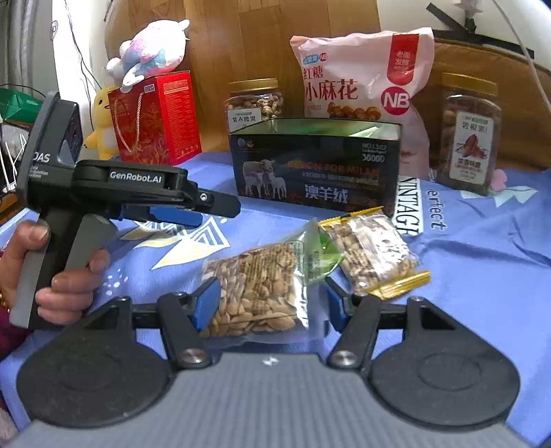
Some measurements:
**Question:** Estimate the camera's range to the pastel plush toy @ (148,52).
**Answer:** 37.3 cm.

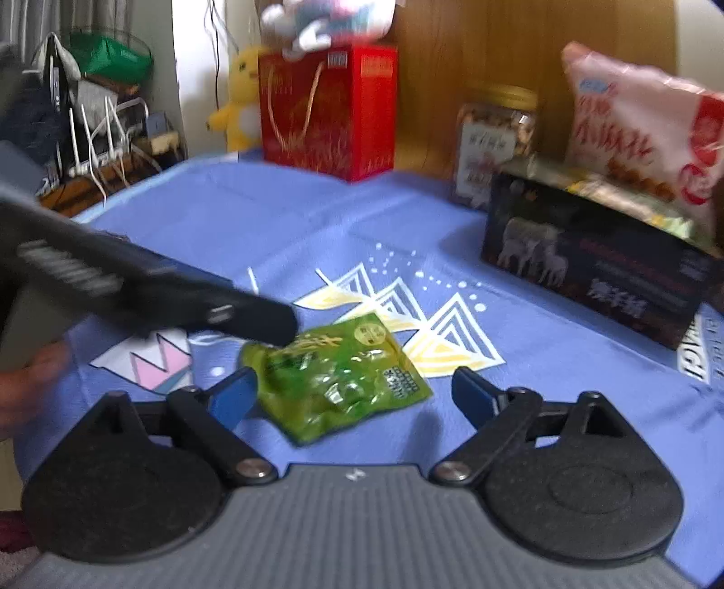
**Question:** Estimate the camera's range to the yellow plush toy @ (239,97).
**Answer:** 51.4 cm.

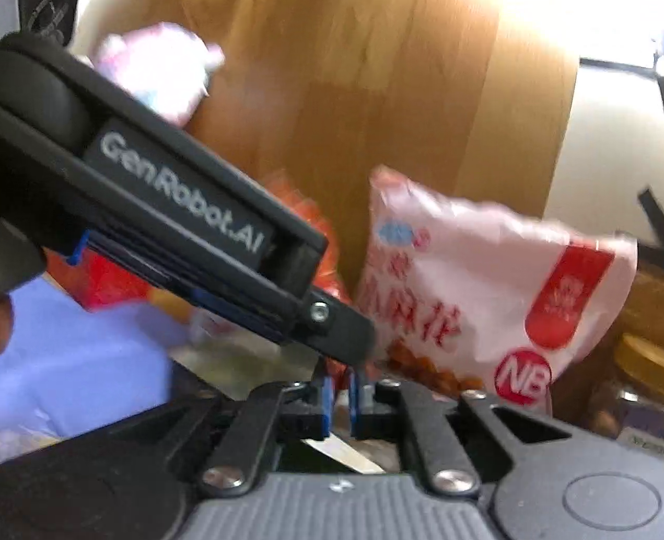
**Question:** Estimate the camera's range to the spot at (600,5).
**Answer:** 25.9 cm.

